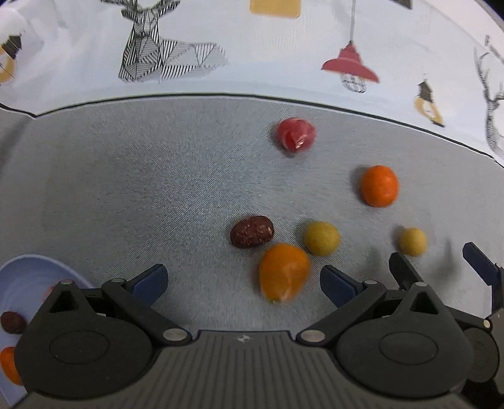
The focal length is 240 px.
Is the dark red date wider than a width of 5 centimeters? no
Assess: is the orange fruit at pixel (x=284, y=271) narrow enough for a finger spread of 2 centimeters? no
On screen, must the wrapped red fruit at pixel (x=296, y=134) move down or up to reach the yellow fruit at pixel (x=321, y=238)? down
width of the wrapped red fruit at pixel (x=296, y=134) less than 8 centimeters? yes
